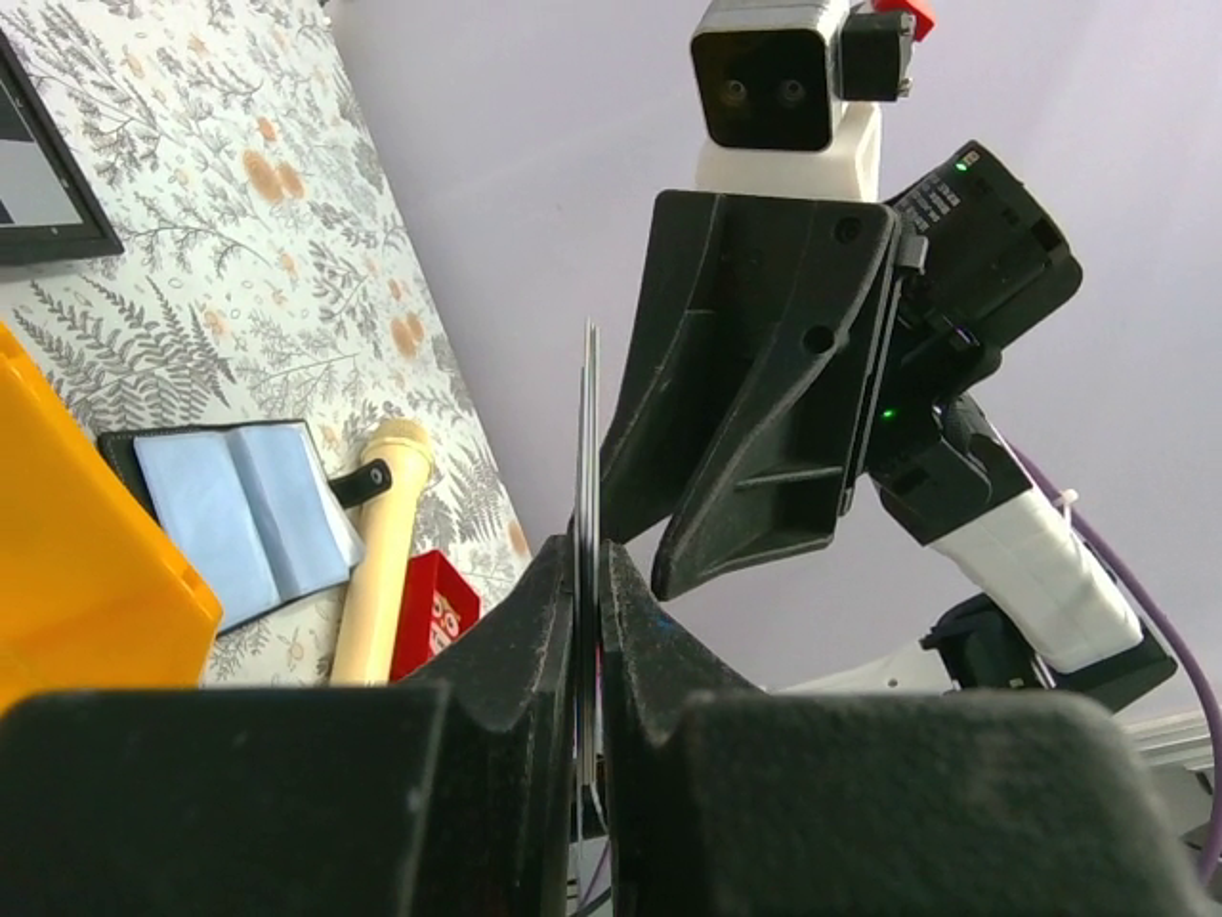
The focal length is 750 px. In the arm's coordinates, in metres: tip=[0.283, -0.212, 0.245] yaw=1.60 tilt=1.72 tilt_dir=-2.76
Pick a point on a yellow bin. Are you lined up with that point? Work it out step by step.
Yellow bin: at (104, 606)
Spot straight below the gripper: left of the picture
Gap right in the picture ≈ 0.002 m
Gap up in the picture ≈ 0.072 m
Picture right, in the arm's axes = (cos(yaw), sin(yaw)) = (cos(1.60), sin(1.60)) = (-0.029, 1.000)
Picture up, in the arm's axes = (-sin(yaw), cos(yaw)) = (-1.000, -0.029)
Move = gap right × picture right + gap up × picture up = 0.002 × (-0.029, 1.000) + 0.072 × (-1.000, -0.029) = (-0.072, 0.000) m
Goal = tip + move = (0.283, -0.212) + (-0.072, 0.000) = (0.211, -0.212) m
Distance to move = √((-0.072)² + 0.000²) = 0.072 m
Lined up (within 0.02 m)? 0.072 ≥ 0.02, so no
